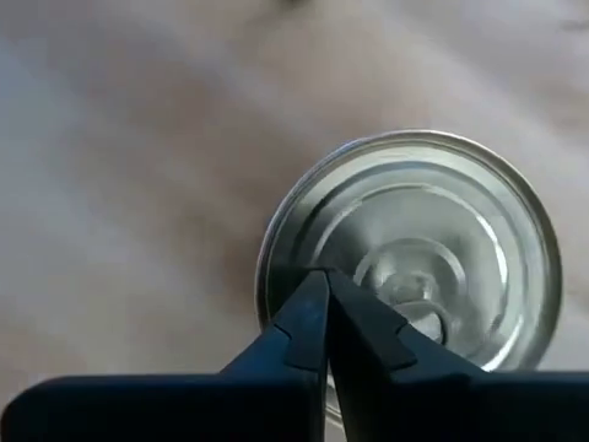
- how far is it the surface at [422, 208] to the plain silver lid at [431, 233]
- Estimated: 0.009m.
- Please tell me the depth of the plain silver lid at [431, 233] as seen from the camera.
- I'd estimate 0.130m.
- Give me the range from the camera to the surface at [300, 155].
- About 0.134m from the camera.
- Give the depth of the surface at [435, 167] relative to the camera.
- The camera is 0.126m from the surface at [435, 167].
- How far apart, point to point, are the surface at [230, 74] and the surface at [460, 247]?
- approx 0.094m
